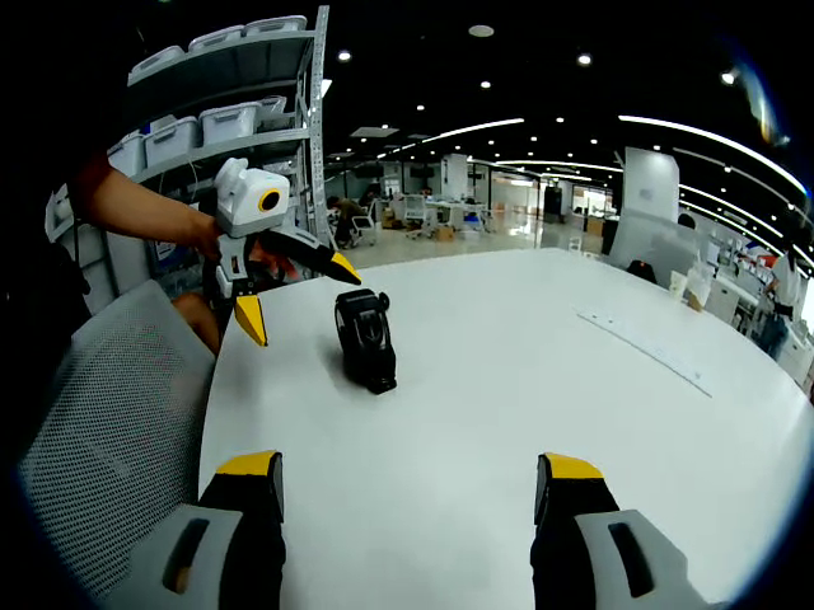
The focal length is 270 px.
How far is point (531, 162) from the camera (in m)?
4.391
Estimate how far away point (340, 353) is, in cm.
32.5
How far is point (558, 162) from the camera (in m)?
4.225
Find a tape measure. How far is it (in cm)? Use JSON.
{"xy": [365, 338], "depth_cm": 25.7}
